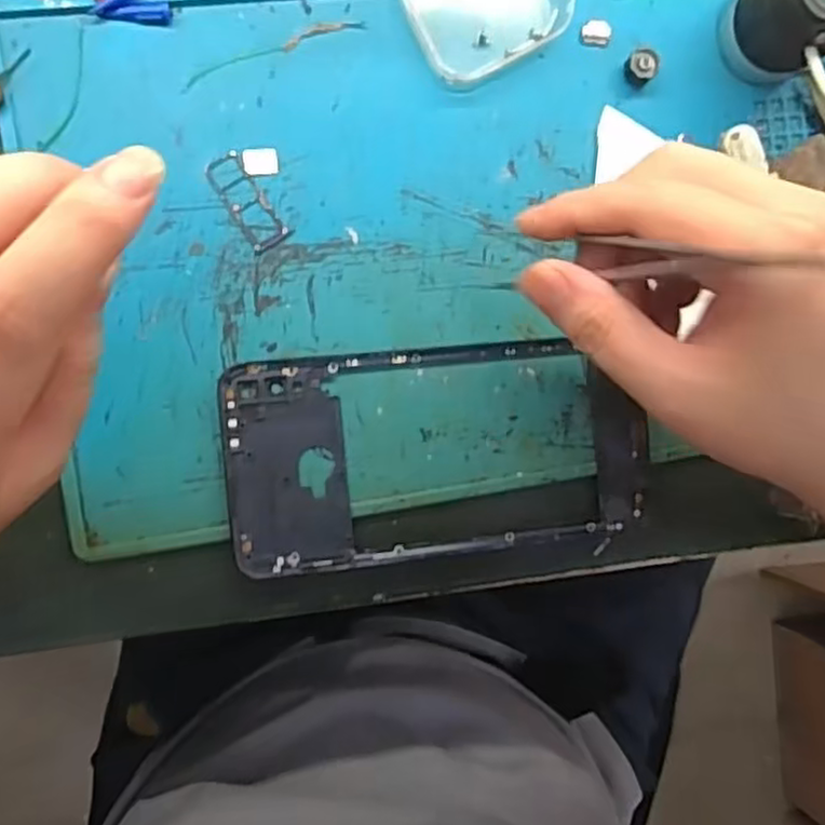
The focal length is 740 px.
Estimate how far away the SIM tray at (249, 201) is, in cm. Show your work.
Opposite edges: (231, 150), (285, 241)
Physical size ≈ 4.2 cm
Apparent size = √((285 − 231)² + (241 − 150)²) = 106 px
Depth = focal length × physical size ÷ apparent size = 740 × 4.2 ÷ 106 = 29.3 cm
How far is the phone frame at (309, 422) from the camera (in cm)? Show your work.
Opposite edges: (224, 473), (646, 432)
Physical size ≈ 17.5 cm
Apparent size = √((646 − 224)² + (473 − 432)²) = 424 px
Depth = focal length × physical size ÷ apparent size = 740 × 17.5 ÷ 424 = 30.5 cm
